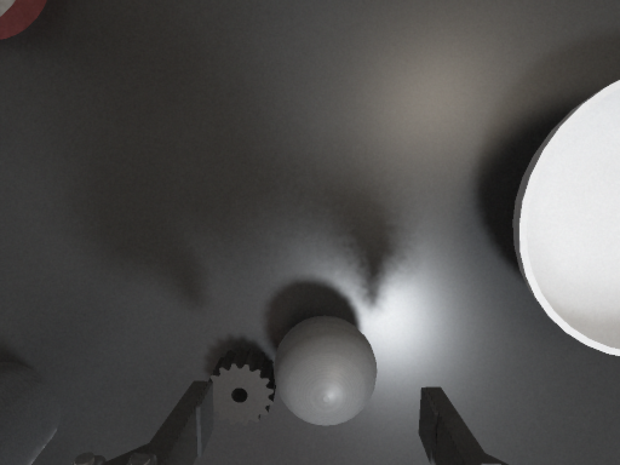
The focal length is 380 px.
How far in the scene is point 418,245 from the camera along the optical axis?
0.197 metres

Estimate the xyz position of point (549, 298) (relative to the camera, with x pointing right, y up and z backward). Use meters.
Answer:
(0.112, -0.031, -0.178)

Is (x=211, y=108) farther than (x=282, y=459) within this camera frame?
No

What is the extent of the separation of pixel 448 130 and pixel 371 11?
0.220ft

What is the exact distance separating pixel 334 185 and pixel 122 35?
0.125 metres

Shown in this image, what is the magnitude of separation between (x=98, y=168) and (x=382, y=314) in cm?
16.5

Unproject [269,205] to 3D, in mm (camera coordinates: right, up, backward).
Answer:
(-21, 14, -195)

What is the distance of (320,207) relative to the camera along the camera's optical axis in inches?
7.65

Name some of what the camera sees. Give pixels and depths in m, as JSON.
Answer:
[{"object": "ball", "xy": [325, 371], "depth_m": 0.159}, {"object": "gear", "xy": [246, 377], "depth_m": 0.191}]

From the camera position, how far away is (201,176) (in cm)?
19.3

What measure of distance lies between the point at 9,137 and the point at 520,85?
254 millimetres

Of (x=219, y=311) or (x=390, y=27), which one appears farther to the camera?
(x=219, y=311)

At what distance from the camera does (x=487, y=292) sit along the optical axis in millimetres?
201

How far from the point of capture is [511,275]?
0.652 ft

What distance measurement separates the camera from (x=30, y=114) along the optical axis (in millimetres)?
189

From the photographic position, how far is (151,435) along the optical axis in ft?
0.718

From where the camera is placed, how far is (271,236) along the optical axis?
197 mm
